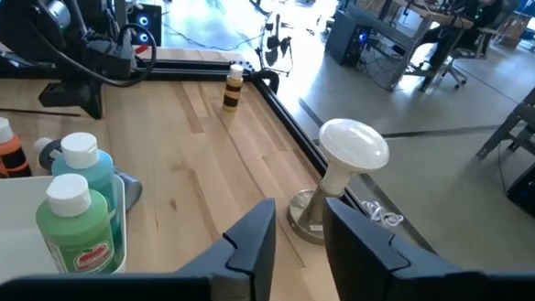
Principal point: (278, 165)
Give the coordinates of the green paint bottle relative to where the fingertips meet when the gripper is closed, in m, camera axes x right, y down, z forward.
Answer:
(-0.168, 0.021, 0.118)
